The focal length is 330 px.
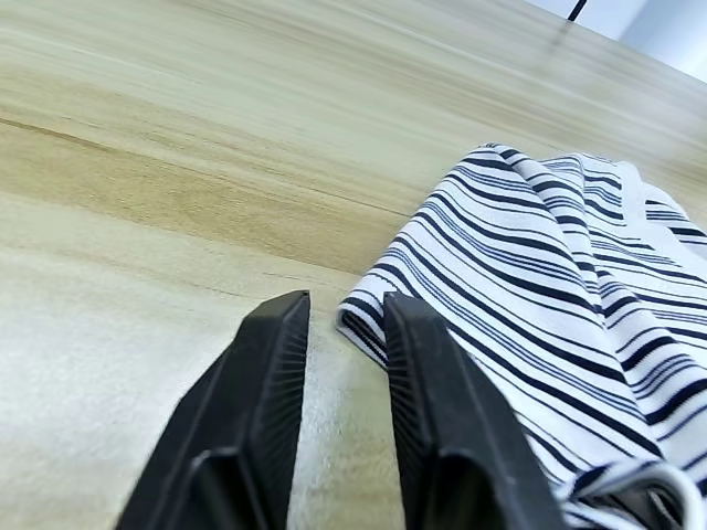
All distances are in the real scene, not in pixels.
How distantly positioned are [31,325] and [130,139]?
3.33 inches

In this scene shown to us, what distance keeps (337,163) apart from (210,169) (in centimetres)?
5.7

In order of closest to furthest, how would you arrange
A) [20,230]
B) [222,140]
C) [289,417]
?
[289,417] → [20,230] → [222,140]

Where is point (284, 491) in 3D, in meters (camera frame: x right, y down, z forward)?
(-0.014, 0.041, 0.067)

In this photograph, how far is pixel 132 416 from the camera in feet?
0.271

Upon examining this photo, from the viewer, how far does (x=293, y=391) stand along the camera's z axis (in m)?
0.075

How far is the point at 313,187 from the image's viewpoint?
148 mm

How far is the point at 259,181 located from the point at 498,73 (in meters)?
0.262

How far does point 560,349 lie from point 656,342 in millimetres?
39

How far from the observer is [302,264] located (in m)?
0.123

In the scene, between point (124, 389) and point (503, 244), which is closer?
point (124, 389)

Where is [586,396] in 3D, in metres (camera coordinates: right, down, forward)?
(0.070, 0.034, 0.102)

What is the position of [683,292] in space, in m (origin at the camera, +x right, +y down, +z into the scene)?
(0.156, 0.003, 0.159)

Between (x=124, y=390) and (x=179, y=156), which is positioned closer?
(x=124, y=390)

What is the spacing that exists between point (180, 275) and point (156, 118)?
0.085 meters

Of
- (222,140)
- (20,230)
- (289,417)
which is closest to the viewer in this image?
(289,417)

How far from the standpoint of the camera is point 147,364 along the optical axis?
90 mm

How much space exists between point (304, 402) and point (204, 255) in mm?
60

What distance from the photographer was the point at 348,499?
0.082 meters

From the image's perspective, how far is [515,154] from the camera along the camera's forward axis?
172mm

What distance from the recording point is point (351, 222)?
0.142m

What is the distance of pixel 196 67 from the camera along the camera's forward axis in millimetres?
176

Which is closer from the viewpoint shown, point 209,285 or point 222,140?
point 209,285
